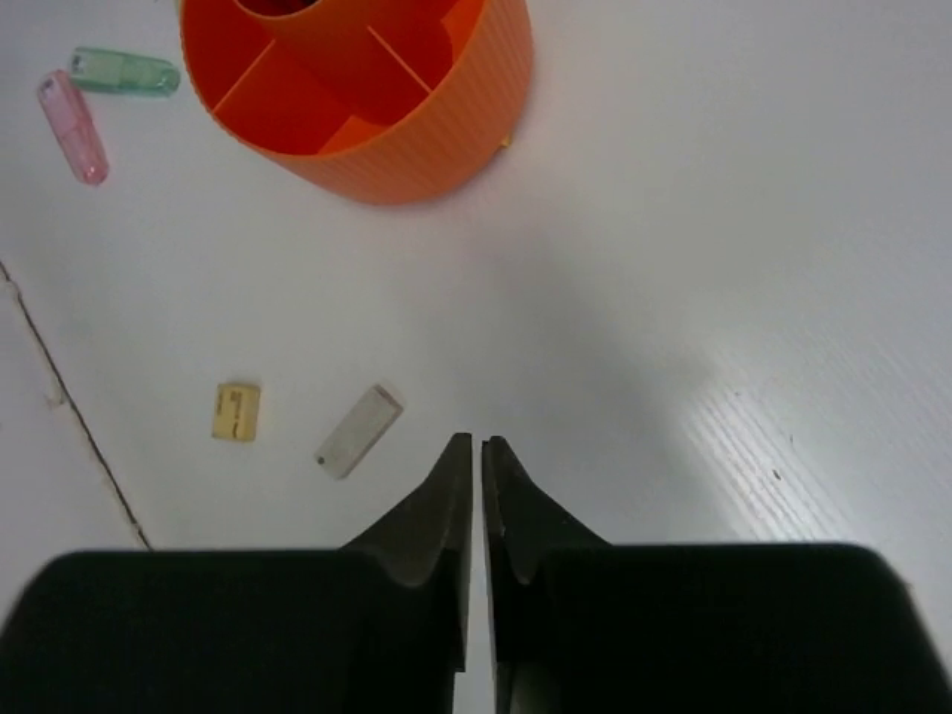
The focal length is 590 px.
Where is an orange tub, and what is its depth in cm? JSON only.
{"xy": [384, 100], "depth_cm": 27.0}
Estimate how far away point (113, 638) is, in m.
0.031
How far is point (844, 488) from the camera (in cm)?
25.8
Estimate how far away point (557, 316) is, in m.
0.299
